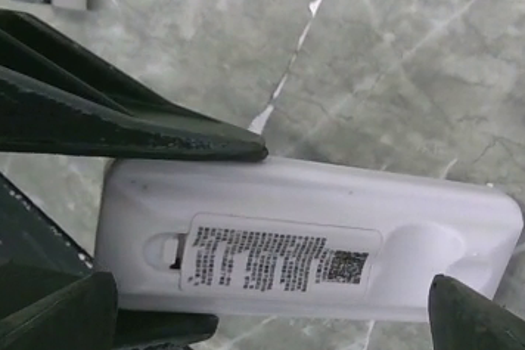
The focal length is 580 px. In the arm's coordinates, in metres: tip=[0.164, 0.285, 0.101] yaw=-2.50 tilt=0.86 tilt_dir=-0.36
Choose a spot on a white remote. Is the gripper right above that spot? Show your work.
White remote: pixel (310, 251)
Where the gripper would land: (299, 274)
Offset right in the picture: about 0.002 m
Offset up in the picture: about 0.006 m
Picture right, in the arm's axes = (cos(yaw), sin(yaw)) = (cos(-2.50), sin(-2.50)) = (-0.801, -0.598)
Picture up, in the arm's axes = (-sin(yaw), cos(yaw)) = (0.598, -0.801)
Move = offset right * picture right + offset up * picture up = 0.002 * (-0.801, -0.598) + 0.006 * (0.598, -0.801) = (0.002, -0.006) m
New position = tip + move = (0.164, 0.285) + (0.002, -0.006) = (0.166, 0.279) m
Length of the move = sqrt(0.002^2 + (-0.006)^2) = 0.006 m
Lined up (within 0.02 m)? 0.006 < 0.02, so yes
